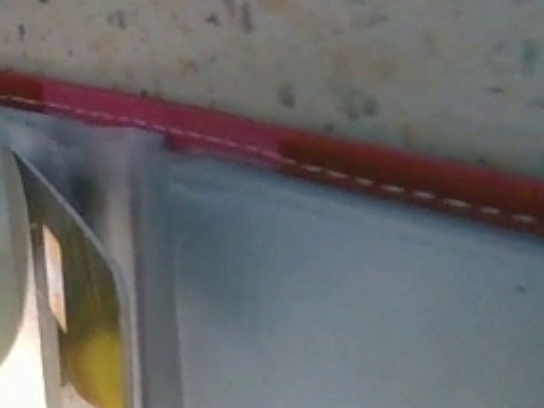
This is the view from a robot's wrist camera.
Which sits in front relative to the camera, the point at (30, 181) or the point at (385, 154)? Use a full sentence.
Weighing the point at (30, 181) against the point at (385, 154) for camera distance, the nearer is the point at (385, 154).
Which one's further back, the point at (513, 402) or the point at (107, 58)? Use a full sentence.
Of the point at (513, 402) and the point at (107, 58), the more distant from the viewpoint is the point at (107, 58).
camera to the point at (389, 353) distance pls
Use a full sentence.
Relative to the camera, the point at (389, 353) sits at a depth of 3.4 inches.
Tell me the distance from the viewpoint to the point at (453, 56). Use a full sentence.
The z-distance from the camera to the point at (453, 56) is 3.1 inches.
Can you tell how far the point at (517, 321) is from the camera? Use a full sentence.
The estimated depth of the point at (517, 321) from the camera is 3.0 inches.
I'm wondering how far the point at (513, 402) is from the point at (30, 181). Use a full sentence.
A straight line from the point at (30, 181) to the point at (513, 402) would be 2.7 inches long.
